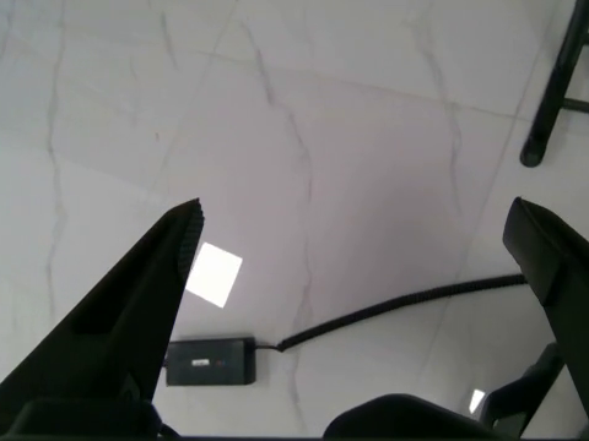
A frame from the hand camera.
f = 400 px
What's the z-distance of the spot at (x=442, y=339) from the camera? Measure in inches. It's roughly 29 in from the lens.
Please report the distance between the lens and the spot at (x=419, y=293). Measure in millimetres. About 769 mm.
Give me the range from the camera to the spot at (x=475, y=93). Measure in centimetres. It's 81 cm away.
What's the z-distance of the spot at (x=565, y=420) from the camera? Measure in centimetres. I'd say 63 cm.
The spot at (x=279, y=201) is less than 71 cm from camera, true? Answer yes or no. no
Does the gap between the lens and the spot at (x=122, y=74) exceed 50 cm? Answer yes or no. yes
